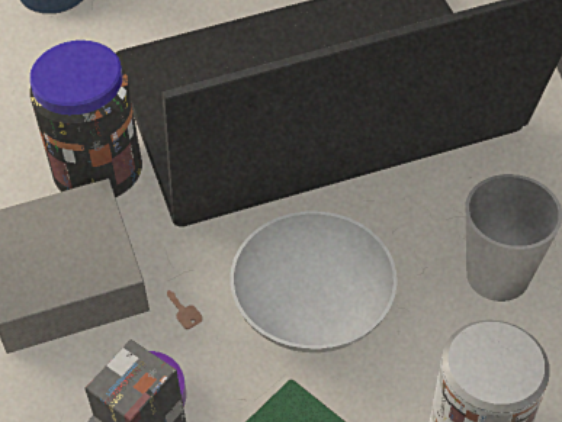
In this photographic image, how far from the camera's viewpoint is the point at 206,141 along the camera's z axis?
878 millimetres

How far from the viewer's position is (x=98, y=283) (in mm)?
911

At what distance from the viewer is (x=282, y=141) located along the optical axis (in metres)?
0.921

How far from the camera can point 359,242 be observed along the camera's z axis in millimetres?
955

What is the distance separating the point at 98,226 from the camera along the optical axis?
0.947 meters

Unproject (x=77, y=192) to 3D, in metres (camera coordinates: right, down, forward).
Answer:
(-0.179, -0.017, 0.970)

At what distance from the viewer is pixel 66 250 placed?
0.932 metres

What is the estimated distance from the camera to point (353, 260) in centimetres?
96.0

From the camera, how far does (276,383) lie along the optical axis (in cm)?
90.3

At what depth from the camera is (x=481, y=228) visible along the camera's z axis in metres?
0.948
